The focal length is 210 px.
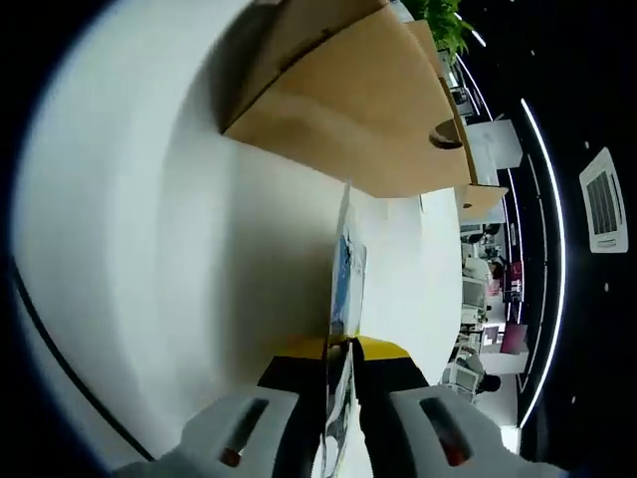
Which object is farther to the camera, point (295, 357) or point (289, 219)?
point (289, 219)

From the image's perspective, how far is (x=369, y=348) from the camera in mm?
87

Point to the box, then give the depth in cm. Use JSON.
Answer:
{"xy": [358, 119], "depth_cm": 8.5}

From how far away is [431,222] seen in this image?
14.83 inches

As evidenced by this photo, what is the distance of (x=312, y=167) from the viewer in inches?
5.35

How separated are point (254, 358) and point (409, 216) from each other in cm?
25.5

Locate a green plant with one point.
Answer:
(437, 20)

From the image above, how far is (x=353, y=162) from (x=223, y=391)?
0.153 meters

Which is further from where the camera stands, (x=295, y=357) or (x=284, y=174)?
(x=284, y=174)

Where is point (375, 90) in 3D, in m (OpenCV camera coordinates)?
(0.017, -0.059, 0.064)

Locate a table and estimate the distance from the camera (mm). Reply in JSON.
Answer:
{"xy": [398, 269], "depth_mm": 232}

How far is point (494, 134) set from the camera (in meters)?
3.508

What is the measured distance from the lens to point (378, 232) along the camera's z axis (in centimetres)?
20.1

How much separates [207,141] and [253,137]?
0.082 ft

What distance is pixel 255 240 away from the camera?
0.100 meters

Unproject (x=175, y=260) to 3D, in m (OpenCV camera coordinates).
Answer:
(-0.064, 0.007, 0.068)

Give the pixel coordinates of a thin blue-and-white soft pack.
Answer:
[348, 278]

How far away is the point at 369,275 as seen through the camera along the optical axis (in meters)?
0.182

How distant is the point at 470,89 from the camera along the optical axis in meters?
3.523

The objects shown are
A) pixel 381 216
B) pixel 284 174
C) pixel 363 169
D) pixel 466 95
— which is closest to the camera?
pixel 284 174

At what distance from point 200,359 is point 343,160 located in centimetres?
13.6
